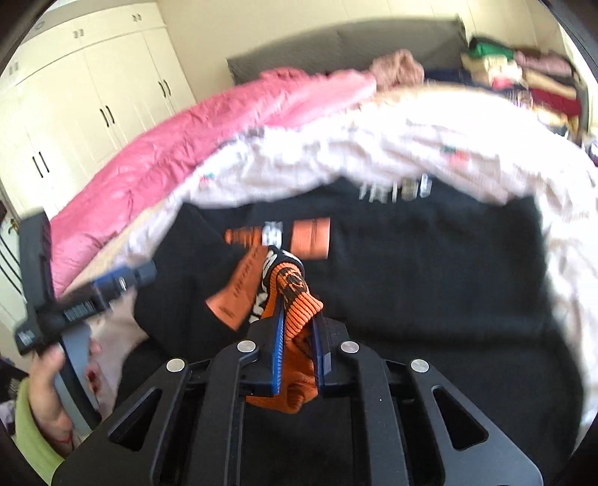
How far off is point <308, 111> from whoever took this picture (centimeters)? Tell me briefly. Estimated at 73.9 cm.
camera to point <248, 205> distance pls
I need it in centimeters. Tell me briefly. Looks like 33.0 cm.
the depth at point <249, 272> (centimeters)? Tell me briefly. Roughly 17.2 cm from the viewpoint.
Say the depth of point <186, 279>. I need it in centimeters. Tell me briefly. Approximately 19.0 cm.
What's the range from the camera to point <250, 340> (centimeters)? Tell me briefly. 7.9 cm, roughly.
